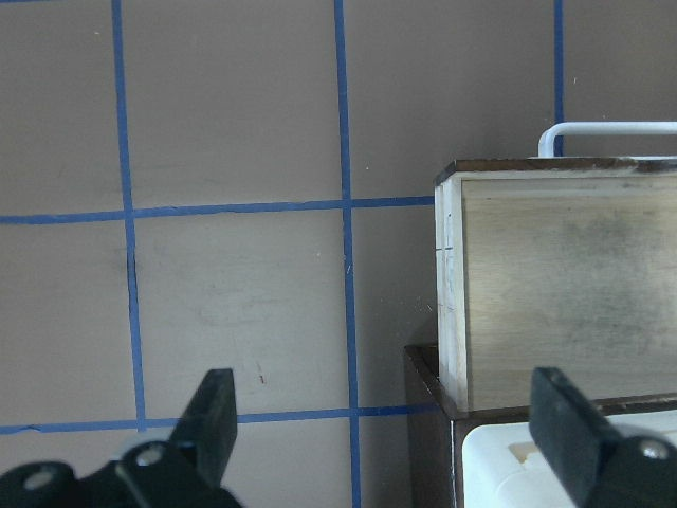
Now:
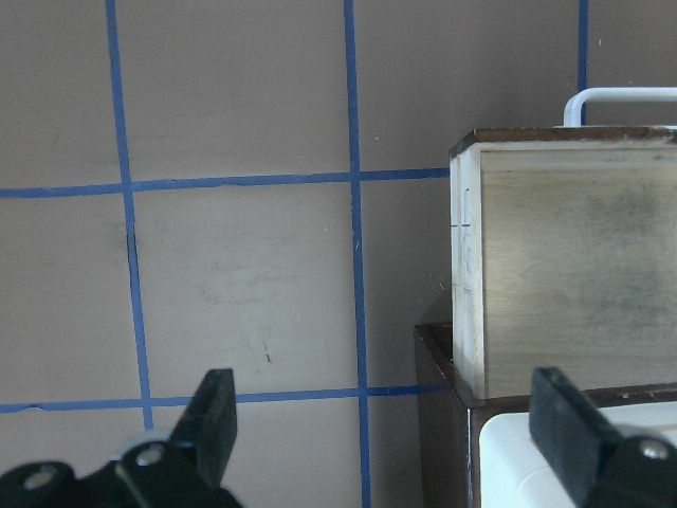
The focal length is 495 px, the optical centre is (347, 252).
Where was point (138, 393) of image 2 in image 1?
[133, 414]
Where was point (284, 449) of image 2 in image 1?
[276, 469]
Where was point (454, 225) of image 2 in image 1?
[438, 249]
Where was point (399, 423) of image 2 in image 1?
[390, 443]
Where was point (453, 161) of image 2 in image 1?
[437, 189]
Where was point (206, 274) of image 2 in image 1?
[203, 297]
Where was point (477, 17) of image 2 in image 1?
[459, 57]
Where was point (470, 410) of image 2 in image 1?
[453, 421]
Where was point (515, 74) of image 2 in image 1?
[496, 109]
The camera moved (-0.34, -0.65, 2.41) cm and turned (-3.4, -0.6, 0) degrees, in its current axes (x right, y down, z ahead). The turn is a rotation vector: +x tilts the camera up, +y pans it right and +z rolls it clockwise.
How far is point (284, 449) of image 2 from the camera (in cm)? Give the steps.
In image 1: (276, 469)
Lens distortion: small
Corrected for the turn = (276, 469) rotated by (3.4, 0.6, 0) degrees = (283, 435)
Shift in y = 435 - 449 = -14 px
Pixels from centre = 435 - 252 = 183 px
Depth = (focal length * move down - pixels from centre * move ahead) / shift = (495 * (-0.65) - 183 * 2.41) / (-14) = (-321.75 - 441.03) / (-14) = -762.78 / (-14) = 54.5 cm
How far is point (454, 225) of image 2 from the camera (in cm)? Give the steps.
In image 1: (438, 249)
Lens distortion: small
Corrected for the turn = (438, 249) rotated by (3.4, 0.6, 0) degrees = (444, 220)
Shift in x = 444 - 454 = -10 px
Pixels from centre = 444 - 347 = 97 px
Depth = (focal length * move right - pixels from centre * move ahead) / shift = (495 * (-0.34) - 97 * 2.41) / (-10) = (-168.3 - 233.77) / (-10) = -402.07 / (-10) = 40.2 cm
